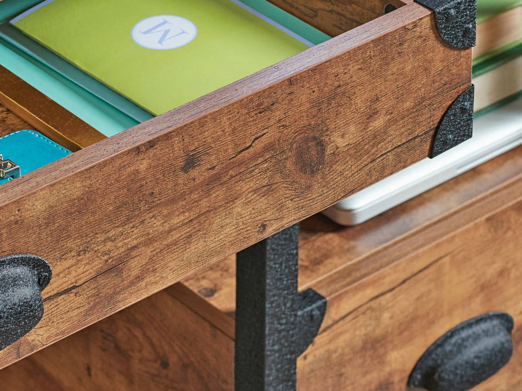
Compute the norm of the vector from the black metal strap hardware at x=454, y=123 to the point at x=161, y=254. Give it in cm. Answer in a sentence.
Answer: They're about 20.3 cm apart.
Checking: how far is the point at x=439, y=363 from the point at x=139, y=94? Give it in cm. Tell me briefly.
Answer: Looks like 36.2 cm.
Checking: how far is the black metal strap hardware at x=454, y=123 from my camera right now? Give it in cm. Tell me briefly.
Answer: Somewhere near 87.1 cm.
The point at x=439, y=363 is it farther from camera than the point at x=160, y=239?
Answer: Yes
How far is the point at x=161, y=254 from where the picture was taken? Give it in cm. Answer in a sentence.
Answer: That's 77.9 cm.
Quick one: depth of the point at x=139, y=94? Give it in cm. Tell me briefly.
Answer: Close to 85.9 cm.
